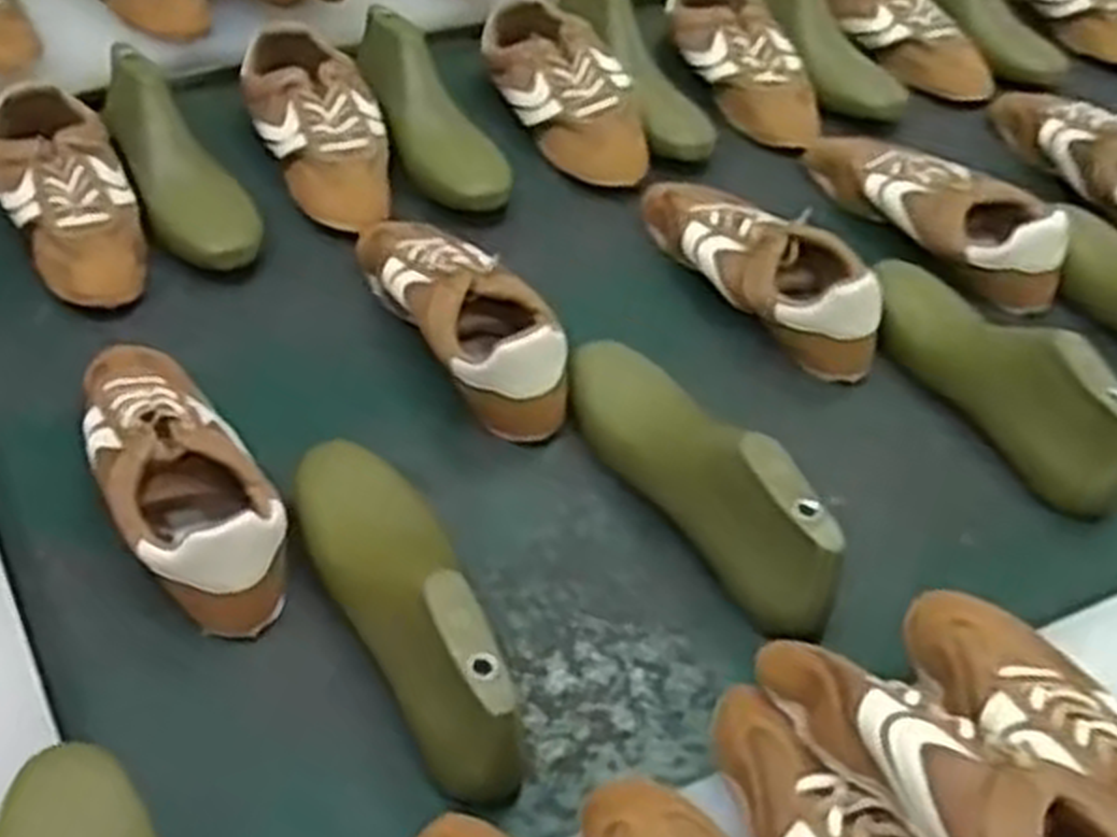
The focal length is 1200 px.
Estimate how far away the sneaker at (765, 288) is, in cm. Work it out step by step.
Edges: (650, 185), (870, 373)
Actual span across the line of sight ≈ 23.9 cm
Span in pixels = sqrt((870 - 650)^2 + (373 - 185)^2) = 289 px
Depth = focal length * actual span / span in pixels = 1200 * 23.9 / 289 = 99.2 cm
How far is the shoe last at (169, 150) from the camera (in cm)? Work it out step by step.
Edges: (111, 51), (259, 259)
Actual span across the line of sight ≈ 21.9 cm
Span in pixels = sqrt((259 - 111)^2 + (259 - 51)^2) = 255 px
Depth = focal length * actual span / span in pixels = 1200 * 21.9 / 255 = 103.1 cm
